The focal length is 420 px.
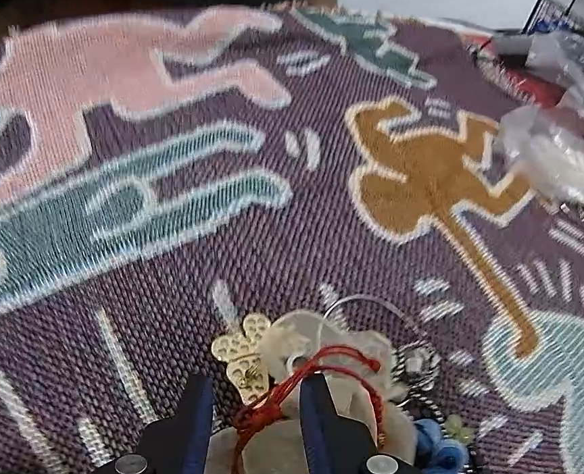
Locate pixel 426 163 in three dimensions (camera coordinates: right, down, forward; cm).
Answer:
(8.5, -4.8, 25.3)

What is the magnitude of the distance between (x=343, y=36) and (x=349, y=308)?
9.84 inches

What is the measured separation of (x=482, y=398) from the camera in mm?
164

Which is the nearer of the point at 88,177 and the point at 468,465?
the point at 468,465

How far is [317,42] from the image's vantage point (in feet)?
1.018

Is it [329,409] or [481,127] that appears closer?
[329,409]

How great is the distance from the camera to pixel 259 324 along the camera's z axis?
162mm

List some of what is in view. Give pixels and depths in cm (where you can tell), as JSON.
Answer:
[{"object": "red cord bracelet", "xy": [259, 418]}, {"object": "woven tabletop", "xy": [115, 227], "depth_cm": 17.6}]

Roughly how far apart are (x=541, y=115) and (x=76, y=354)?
0.354 m

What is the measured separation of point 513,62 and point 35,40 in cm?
47.3

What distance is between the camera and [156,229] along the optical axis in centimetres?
18.0

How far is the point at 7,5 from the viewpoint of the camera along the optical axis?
300 millimetres

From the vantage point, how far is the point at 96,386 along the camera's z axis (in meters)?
0.133

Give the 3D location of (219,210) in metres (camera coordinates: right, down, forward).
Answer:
(-0.034, -0.013, 0.193)

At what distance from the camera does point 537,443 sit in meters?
0.155

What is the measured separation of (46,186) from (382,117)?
0.695 ft

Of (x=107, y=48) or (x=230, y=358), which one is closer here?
(x=230, y=358)

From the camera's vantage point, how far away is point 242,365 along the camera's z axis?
0.485ft
